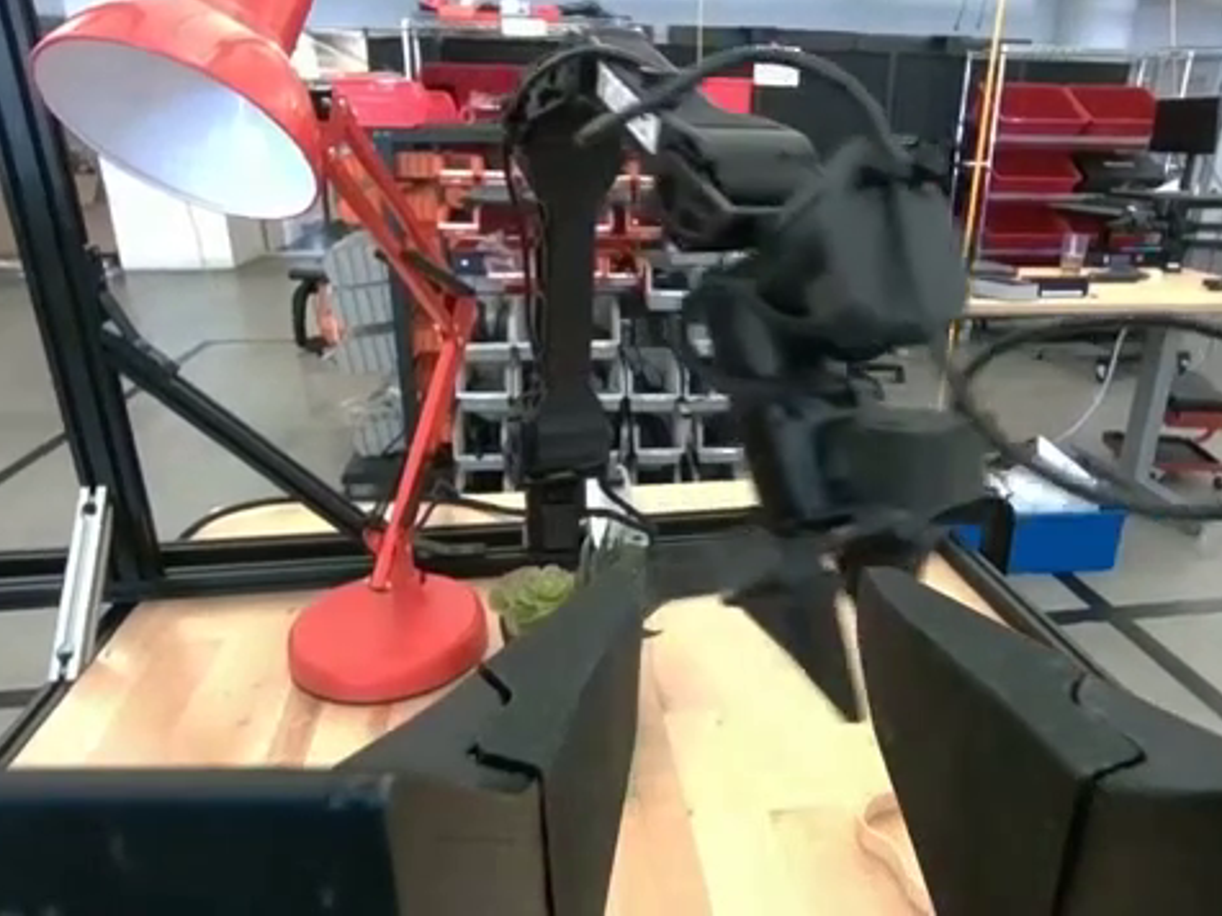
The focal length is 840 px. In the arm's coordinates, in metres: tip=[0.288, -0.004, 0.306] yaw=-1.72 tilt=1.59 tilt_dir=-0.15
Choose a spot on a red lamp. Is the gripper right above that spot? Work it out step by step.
Red lamp: pixel (165, 81)
Where the gripper would land: below the picture
Error right in the picture ≈ -0.233 m
Error up in the picture ≈ 0.308 m
Picture right, in the arm's axes = (cos(yaw), sin(yaw)) = (cos(-1.72), sin(-1.72)) = (-0.149, -0.989)
Picture up, in the arm's axes = (-sin(yaw), cos(yaw)) = (0.989, -0.149)
Move = error right × picture right + error up × picture up = -0.233 × (-0.149, -0.989) + 0.308 × (0.989, -0.149) = (0.339, 0.185) m
New position = tip + move = (0.288, -0.004) + (0.339, 0.185) = (0.627, 0.181) m
Distance to move = √(0.339² + 0.185²) = 0.386 m
Lined up (within 0.02 m)? 0.386 ≥ 0.02, so no
